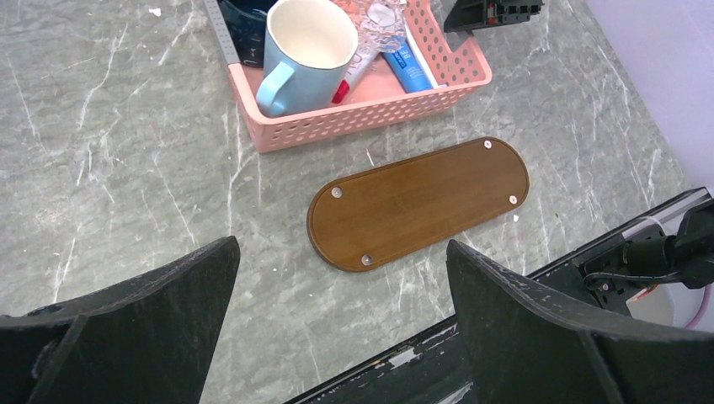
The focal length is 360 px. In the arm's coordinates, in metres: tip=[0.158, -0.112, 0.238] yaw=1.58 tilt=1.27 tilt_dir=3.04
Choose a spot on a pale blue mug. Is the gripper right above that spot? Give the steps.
Pale blue mug: pixel (307, 46)
Going straight down, the gripper lands at: (266, 299)
Gap right in the image ~ 0.003 m
Gap up in the image ~ 0.223 m
Image right, in the arm's axes = (cos(yaw), sin(yaw)) = (cos(1.58), sin(1.58)) = (-0.009, 1.000)
Image up, in the arm's axes = (-sin(yaw), cos(yaw)) = (-1.000, -0.009)
Move = gap right * image right + gap up * image up = 0.003 * (-0.009, 1.000) + 0.223 * (-1.000, -0.009) = (-0.223, 0.001) m
Goal = tip + move = (0.158, -0.112) + (-0.223, 0.001) = (-0.065, -0.111) m
Length of the move = sqrt((-0.223)**2 + 0.001**2) = 0.223 m
Lined up (within 0.02 m)? 0.223 >= 0.02, so no
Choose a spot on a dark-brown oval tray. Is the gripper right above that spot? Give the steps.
Dark-brown oval tray: pixel (418, 202)
Going straight down, the gripper lands at: (266, 299)
Gap right in the image ~ 0.155 m
Gap up in the image ~ 0.113 m
Image right, in the arm's axes = (cos(yaw), sin(yaw)) = (cos(1.58), sin(1.58)) = (-0.009, 1.000)
Image up, in the arm's axes = (-sin(yaw), cos(yaw)) = (-1.000, -0.009)
Move = gap right * image right + gap up * image up = 0.155 * (-0.009, 1.000) + 0.113 * (-1.000, -0.009) = (-0.114, 0.154) m
Goal = tip + move = (0.158, -0.112) + (-0.114, 0.154) = (0.044, 0.042) m
Length of the move = sqrt((-0.114)**2 + 0.154**2) = 0.192 m
Lined up (within 0.02 m)? 0.192 >= 0.02, so no
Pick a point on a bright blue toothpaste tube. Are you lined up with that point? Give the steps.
Bright blue toothpaste tube: pixel (410, 69)
Going straight down, the gripper lands at: (266, 299)
Gap right in the image ~ 0.148 m
Gap up in the image ~ 0.292 m
Image right, in the arm's axes = (cos(yaw), sin(yaw)) = (cos(1.58), sin(1.58)) = (-0.009, 1.000)
Image up, in the arm's axes = (-sin(yaw), cos(yaw)) = (-1.000, -0.009)
Move = gap right * image right + gap up * image up = 0.148 * (-0.009, 1.000) + 0.292 * (-1.000, -0.009) = (-0.293, 0.145) m
Goal = tip + move = (0.158, -0.112) + (-0.293, 0.145) = (-0.135, 0.033) m
Length of the move = sqrt((-0.293)**2 + 0.145**2) = 0.327 m
Lined up (within 0.02 m)? 0.327 >= 0.02, so no
